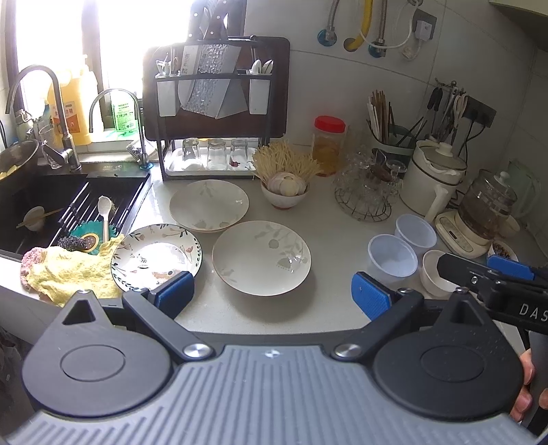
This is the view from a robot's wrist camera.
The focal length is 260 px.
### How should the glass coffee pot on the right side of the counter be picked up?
Grip it gently by its handle and keep it upright, since the glass could break.

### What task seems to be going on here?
Someone seems to be using a hand-held gripper to handle or tidy dishes on a kitchen counter, though nothing is in its grasp yet.

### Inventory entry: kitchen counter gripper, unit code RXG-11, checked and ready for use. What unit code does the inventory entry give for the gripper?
The inventory entry gives the unit code RXG-11.

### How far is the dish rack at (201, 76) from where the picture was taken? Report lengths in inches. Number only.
20.1

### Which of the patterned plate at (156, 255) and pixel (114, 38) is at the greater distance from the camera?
pixel (114, 38)

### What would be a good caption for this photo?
A hand-held gripper faces a kitchen counter set with plates, bowls and utensils beside a dark sink.

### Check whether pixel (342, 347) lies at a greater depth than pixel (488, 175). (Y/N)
N

